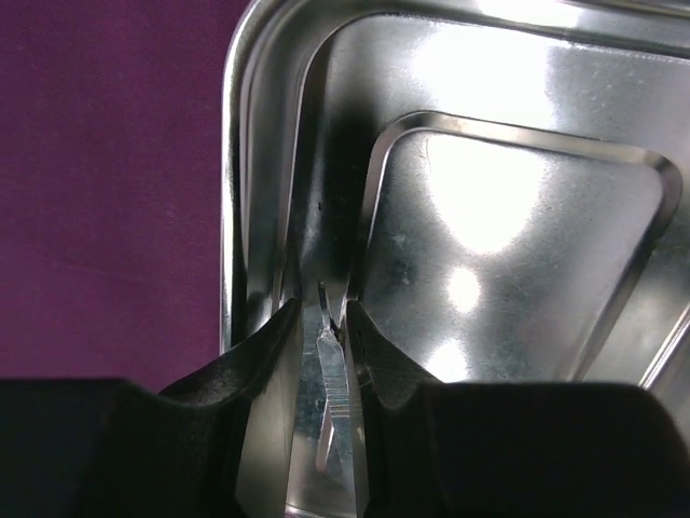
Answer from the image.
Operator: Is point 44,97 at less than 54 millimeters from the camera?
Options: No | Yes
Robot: No
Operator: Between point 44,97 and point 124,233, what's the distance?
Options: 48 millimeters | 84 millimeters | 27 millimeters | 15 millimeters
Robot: 48 millimeters
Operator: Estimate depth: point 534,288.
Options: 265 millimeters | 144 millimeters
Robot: 144 millimeters
